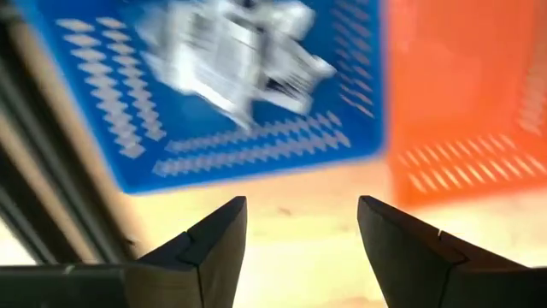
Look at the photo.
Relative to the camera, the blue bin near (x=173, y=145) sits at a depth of 19 centimetres.
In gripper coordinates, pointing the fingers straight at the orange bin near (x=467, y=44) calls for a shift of 11 centimetres to the right and 6 centimetres up.
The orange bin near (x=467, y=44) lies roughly 15 centimetres from the fingertips.
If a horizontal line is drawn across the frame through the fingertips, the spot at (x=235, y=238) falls below it.
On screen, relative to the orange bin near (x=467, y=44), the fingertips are lower.
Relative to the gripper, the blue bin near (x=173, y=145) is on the left.
